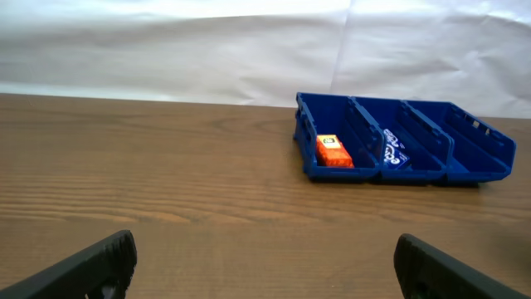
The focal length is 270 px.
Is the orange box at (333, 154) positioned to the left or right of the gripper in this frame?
Right
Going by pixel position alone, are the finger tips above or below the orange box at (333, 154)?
Below
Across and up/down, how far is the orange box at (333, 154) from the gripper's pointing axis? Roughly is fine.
Right by 3 inches; down by 4 inches
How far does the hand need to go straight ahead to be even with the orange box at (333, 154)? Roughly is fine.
Around 11 inches
